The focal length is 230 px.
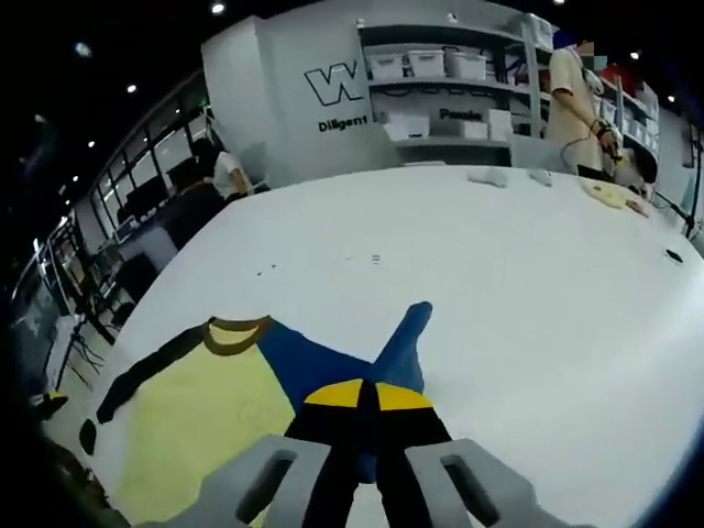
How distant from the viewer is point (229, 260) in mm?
495

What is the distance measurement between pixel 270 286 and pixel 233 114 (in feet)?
7.787

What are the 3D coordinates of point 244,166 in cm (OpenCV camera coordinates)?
(-112.3, -102.1, 179.0)

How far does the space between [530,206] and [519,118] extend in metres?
2.284

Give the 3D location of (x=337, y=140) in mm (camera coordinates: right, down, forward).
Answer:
(-295, -1440, 2157)

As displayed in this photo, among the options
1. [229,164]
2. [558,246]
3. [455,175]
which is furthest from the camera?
[229,164]

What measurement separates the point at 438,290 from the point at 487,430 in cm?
20.3

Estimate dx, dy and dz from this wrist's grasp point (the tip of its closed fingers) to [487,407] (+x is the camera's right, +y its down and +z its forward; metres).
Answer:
(0.113, 0.078, 0.056)

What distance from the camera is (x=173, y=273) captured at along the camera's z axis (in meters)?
0.521

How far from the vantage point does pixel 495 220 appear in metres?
0.445

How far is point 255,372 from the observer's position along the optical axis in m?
0.253

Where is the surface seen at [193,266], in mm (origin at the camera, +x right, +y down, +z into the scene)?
(-478, -25, 518)

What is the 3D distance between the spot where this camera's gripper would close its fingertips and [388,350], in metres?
0.014

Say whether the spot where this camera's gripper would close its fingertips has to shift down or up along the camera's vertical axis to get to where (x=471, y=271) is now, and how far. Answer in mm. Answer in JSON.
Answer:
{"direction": "up", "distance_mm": 62}

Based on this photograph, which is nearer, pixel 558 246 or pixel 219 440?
pixel 219 440

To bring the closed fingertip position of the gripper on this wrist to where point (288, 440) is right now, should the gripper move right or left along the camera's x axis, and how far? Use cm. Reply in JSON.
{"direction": "left", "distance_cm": 3.5}

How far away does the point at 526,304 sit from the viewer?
0.268 metres

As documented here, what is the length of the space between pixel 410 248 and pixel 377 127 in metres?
1.292

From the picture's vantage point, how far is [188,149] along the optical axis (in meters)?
2.346

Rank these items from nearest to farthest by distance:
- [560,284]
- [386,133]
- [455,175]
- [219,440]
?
[219,440], [560,284], [455,175], [386,133]

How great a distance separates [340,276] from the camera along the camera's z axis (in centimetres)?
38.0

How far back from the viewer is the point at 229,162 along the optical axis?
151.3 centimetres

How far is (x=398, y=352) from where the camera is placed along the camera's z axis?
0.134 meters

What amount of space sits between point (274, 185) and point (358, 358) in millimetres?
2133

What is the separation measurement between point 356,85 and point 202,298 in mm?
2410

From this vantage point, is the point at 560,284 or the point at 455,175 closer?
the point at 560,284

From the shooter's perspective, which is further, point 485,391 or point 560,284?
point 560,284
